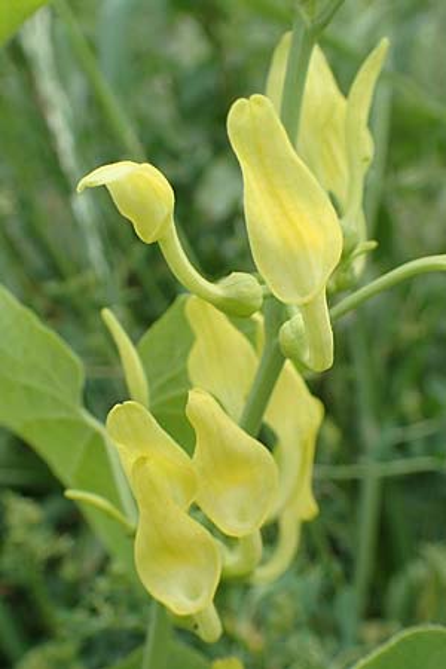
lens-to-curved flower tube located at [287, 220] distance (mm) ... 204
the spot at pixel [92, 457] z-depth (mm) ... 266
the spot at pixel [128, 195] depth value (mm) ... 208
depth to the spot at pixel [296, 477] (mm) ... 248
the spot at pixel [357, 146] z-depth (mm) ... 234
